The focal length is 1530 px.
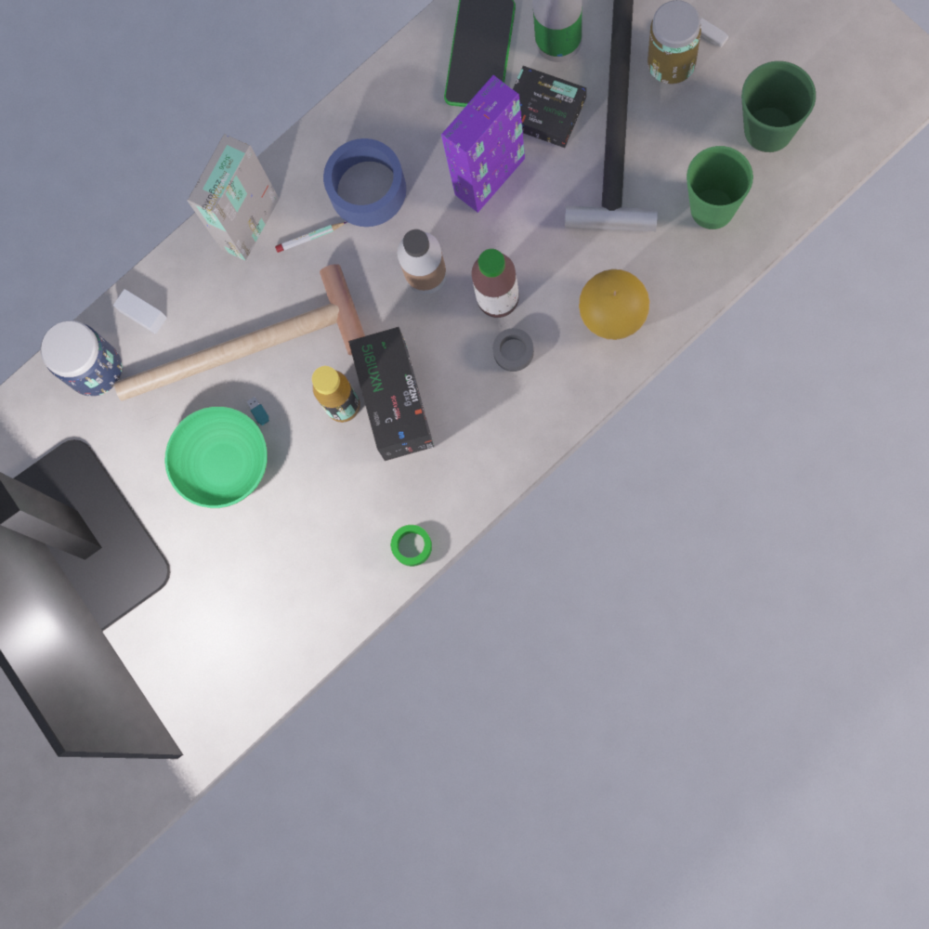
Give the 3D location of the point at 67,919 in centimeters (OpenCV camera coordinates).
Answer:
(-45.7, 52.4, 175.7)

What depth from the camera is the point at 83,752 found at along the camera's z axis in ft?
4.30

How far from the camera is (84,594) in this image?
181.2cm

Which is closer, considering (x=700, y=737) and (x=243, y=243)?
(x=243, y=243)

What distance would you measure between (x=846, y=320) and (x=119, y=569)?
1.45m

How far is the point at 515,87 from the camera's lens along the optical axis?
73.81 inches

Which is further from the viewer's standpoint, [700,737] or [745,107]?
[700,737]

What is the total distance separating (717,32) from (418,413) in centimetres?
61.4

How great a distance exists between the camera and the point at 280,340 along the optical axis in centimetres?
184.5

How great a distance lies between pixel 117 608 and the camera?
1.80 m

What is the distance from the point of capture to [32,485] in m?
1.84

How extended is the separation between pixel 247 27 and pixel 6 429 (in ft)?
4.29

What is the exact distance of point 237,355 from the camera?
184.5cm

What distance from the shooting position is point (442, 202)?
188.4 cm

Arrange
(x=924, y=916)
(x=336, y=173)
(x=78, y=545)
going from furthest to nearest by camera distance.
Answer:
(x=924, y=916), (x=336, y=173), (x=78, y=545)

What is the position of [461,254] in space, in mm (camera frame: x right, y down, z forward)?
(-4, -258, 1869)

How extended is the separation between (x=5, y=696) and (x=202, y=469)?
353 millimetres
